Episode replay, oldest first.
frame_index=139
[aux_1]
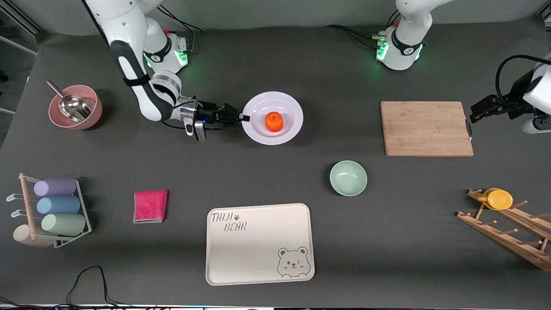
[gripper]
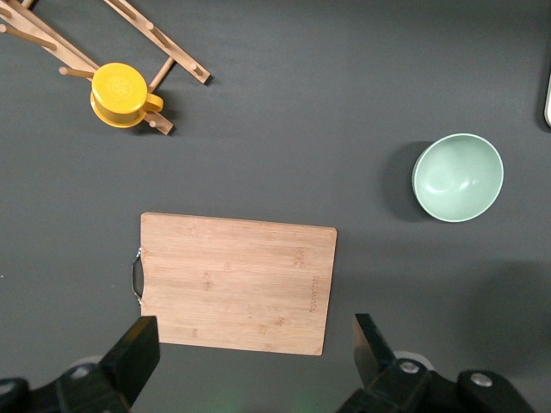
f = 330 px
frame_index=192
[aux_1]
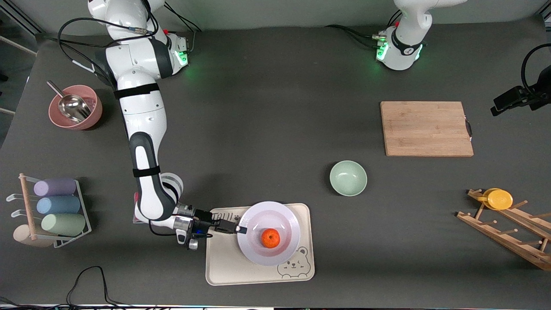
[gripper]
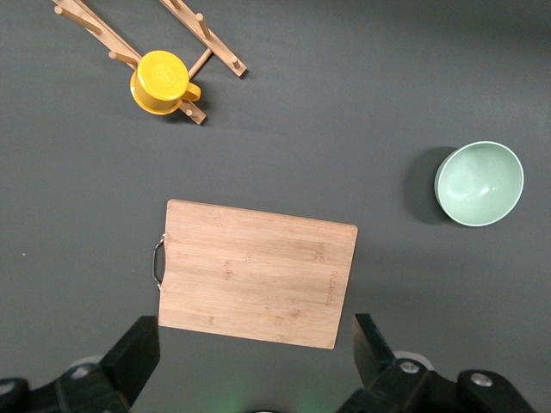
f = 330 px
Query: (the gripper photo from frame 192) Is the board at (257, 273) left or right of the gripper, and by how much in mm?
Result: left 28
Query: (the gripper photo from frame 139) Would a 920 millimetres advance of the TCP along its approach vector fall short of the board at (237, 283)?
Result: No.
